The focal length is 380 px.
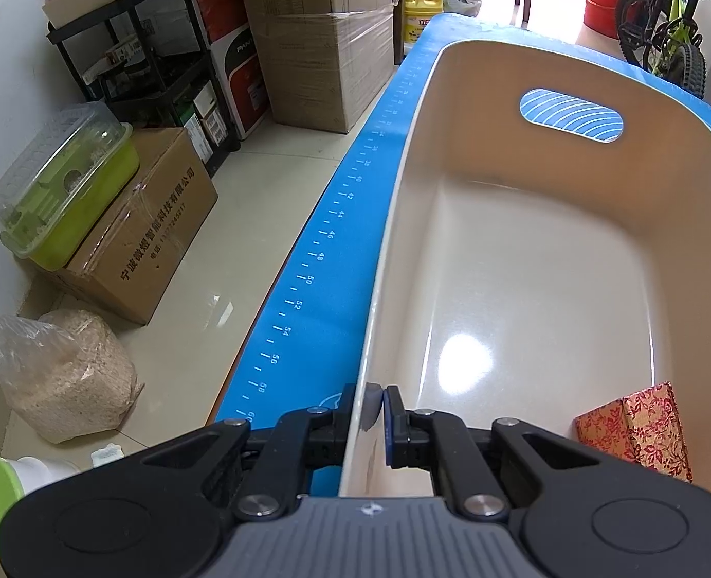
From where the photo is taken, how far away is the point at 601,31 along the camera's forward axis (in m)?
1.308

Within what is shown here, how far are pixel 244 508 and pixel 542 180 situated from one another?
0.284 metres

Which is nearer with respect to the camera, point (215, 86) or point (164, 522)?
point (164, 522)

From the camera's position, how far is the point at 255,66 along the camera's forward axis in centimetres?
89.7

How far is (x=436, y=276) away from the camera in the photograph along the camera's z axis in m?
0.233

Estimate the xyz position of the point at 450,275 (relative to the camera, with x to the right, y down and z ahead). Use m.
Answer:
(0.059, -0.009, 0.234)

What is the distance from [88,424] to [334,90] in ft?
3.102

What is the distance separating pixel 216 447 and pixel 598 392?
215 millimetres

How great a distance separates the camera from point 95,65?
68.1 cm

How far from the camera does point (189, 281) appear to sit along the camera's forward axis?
79.7 centimetres

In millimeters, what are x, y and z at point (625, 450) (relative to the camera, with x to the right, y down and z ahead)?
(128, 76, 137)

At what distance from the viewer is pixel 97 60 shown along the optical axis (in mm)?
697

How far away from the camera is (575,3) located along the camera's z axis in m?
1.573

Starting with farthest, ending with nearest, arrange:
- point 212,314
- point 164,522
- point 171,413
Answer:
1. point 212,314
2. point 171,413
3. point 164,522

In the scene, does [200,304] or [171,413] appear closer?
[171,413]

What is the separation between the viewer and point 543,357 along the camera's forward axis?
20.7cm

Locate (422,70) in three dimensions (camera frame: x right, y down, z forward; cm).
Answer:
(7.2, -24.5, 37.4)

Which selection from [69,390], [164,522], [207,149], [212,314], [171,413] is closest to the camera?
[164,522]

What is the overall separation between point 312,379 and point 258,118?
1013 mm

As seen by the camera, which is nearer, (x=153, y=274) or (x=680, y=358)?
(x=680, y=358)

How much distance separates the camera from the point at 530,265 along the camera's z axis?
0.777ft

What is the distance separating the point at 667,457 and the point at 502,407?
98mm

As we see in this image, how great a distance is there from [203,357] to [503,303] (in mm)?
638
